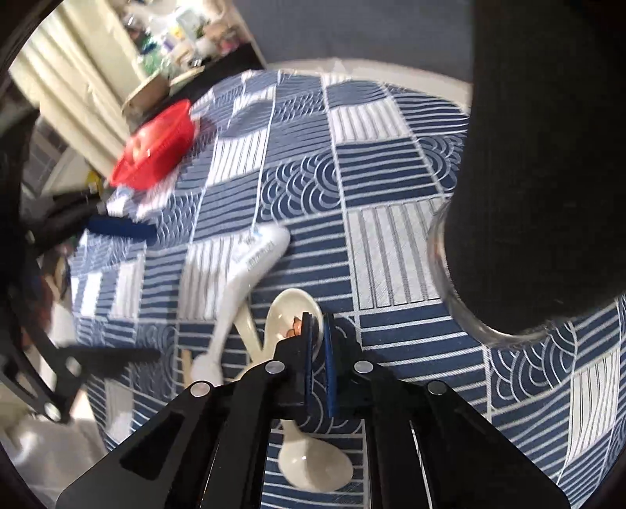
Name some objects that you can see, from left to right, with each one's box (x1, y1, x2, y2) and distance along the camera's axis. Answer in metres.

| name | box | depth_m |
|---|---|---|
| red plastic basket | [109, 100, 195, 190] | 0.238 |
| white ceramic spoon | [234, 300, 263, 361] | 0.156 |

